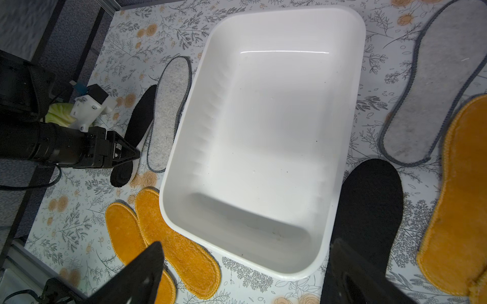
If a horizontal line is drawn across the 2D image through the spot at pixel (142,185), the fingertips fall below it.
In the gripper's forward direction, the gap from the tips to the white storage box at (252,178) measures 18.5 cm.
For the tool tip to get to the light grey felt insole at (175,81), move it 17.2 cm left, 4.9 cm up and 37.6 cm forward.
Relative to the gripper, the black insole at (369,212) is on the right.
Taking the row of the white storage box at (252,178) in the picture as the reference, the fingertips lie below it.
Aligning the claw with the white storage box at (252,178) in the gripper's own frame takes 1.2 cm right and 8.2 cm down.
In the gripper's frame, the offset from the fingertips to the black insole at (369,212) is 17.1 cm right, 8.6 cm down and 11.6 cm forward.
